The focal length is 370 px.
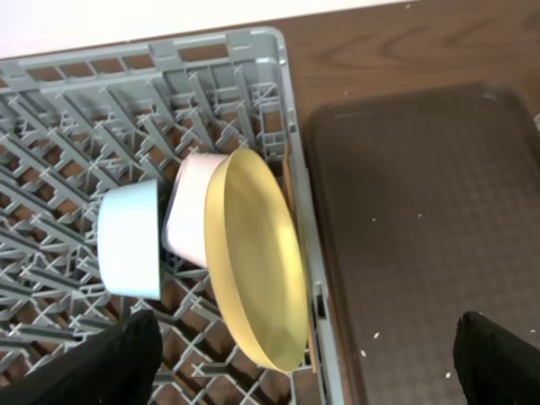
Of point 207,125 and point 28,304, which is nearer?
point 28,304

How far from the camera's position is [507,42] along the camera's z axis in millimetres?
521

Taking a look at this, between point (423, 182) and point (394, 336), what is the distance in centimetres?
18.9

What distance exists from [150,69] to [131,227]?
0.251 m

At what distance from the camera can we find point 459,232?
40.6 centimetres

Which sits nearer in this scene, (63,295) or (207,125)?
(63,295)

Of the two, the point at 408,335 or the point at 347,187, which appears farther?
the point at 347,187

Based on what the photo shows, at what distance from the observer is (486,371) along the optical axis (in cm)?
7.5

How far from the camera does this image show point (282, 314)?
316 mm

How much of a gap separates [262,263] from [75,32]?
1.649 feet

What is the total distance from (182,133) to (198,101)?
0.163 ft

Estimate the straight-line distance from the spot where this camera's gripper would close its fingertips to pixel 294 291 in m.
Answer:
0.238

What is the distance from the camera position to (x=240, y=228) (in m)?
0.305

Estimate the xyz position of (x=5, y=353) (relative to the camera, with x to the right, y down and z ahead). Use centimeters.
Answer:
(-27.8, 16.0, 40.9)

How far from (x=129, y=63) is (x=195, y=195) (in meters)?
0.246

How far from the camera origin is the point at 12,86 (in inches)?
19.40

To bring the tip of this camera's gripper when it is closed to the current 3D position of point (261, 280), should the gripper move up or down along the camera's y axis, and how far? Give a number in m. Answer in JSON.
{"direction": "down", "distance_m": 0.033}

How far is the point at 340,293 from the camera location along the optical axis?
15.52 inches

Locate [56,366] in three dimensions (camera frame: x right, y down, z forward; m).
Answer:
(-0.038, 0.030, 0.069)

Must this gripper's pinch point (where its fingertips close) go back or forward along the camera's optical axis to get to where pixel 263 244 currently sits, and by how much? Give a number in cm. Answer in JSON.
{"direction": "forward", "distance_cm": 24.1}

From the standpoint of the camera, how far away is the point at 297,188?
1.154ft

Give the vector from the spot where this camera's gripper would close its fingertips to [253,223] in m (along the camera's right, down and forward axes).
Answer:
(-0.022, -0.015, 0.240)

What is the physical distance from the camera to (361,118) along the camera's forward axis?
19.27 inches

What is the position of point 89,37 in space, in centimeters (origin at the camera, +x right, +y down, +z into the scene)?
(-28.0, -25.8, 59.5)

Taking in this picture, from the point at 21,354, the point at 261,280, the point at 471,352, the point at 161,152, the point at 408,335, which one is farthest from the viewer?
the point at 161,152

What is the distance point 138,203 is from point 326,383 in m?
0.220

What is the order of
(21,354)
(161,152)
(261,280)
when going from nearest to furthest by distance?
(261,280)
(21,354)
(161,152)
